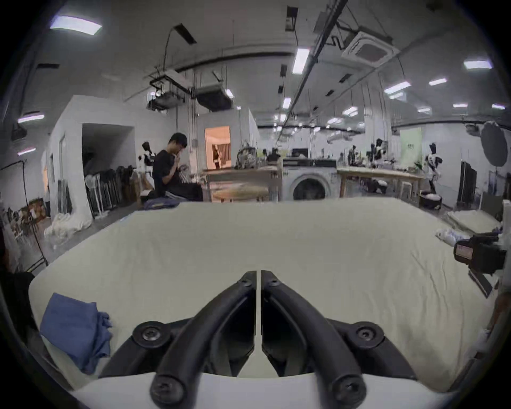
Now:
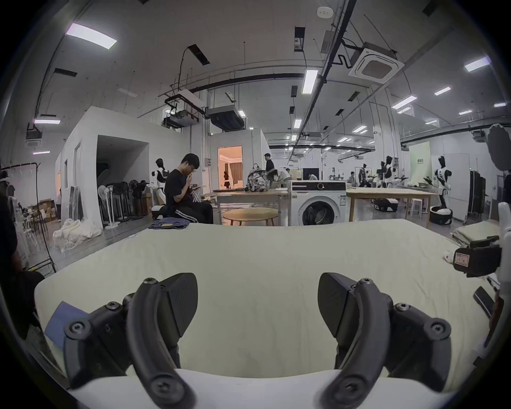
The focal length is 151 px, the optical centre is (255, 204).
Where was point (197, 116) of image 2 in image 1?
[183, 97]
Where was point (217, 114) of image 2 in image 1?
[203, 95]
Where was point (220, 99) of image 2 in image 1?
[206, 79]
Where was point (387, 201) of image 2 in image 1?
[377, 183]
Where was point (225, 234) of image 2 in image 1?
[217, 211]
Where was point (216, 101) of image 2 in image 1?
[203, 80]
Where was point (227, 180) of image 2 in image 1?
[215, 161]
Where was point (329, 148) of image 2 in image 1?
[318, 129]
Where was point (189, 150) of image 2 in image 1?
[175, 131]
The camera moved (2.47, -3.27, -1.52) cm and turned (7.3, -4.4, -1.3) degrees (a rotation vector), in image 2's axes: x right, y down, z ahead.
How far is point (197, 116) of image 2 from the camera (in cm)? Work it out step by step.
Match in image 1: (183, 97)
Lens distortion: too large to triangulate
Depth: about 538.9 cm
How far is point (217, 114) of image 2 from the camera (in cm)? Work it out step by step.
Match in image 1: (203, 95)
Lens distortion: too large to triangulate
Depth: about 476.3 cm
